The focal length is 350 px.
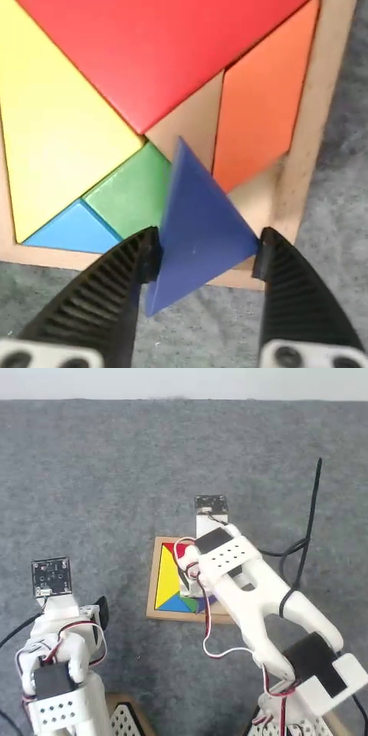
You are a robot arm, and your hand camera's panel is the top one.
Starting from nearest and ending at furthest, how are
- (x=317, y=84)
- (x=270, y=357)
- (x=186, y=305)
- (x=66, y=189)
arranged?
(x=270, y=357) → (x=317, y=84) → (x=66, y=189) → (x=186, y=305)

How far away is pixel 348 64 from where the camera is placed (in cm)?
11.7

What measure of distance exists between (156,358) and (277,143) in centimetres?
12.8

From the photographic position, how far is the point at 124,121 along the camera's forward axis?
0.122 meters

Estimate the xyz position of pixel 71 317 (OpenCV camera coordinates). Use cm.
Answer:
(-2.7, 3.2, 8.6)

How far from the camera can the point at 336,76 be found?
111 mm

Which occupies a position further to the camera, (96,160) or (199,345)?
(199,345)

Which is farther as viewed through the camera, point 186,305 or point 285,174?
point 186,305

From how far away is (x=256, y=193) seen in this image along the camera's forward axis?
138 millimetres

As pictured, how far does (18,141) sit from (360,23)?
0.123m

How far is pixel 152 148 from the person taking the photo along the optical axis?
125 millimetres

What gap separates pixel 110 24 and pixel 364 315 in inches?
6.37

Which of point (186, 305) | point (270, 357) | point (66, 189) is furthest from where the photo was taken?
point (186, 305)

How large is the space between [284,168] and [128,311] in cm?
7.4

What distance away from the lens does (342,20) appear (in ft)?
0.343

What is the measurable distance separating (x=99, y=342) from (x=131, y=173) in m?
0.063

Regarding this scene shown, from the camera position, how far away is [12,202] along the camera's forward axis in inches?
5.46

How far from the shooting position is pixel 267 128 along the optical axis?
11.9 cm

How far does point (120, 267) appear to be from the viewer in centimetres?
10.2

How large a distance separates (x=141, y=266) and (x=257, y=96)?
0.066 m

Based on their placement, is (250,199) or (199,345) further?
(199,345)

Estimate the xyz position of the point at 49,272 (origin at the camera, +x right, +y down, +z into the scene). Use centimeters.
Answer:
(-6.1, 4.0, 16.3)

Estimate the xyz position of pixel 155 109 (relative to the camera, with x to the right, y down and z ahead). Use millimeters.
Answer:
(-10, -25, 118)
